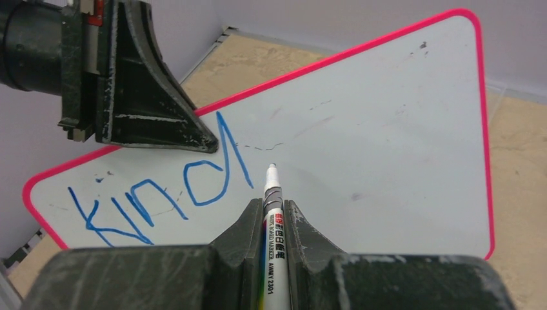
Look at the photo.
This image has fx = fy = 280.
<question>What's nearer the camera in this picture, the surface at x=213, y=167 or the surface at x=8, y=178?</question>
<answer>The surface at x=213, y=167.</answer>
<question>Say the depth of the surface at x=213, y=202.</question>
<answer>25.5 centimetres.</answer>
<question>For this image, is the camera closer to the surface at x=387, y=163 or not, when compared with the surface at x=265, y=245?</question>
<answer>No.</answer>
<question>I need the actual distance from the surface at x=213, y=167 to the surface at x=265, y=245, not the on-screen one.</question>
<answer>16.9 centimetres.</answer>
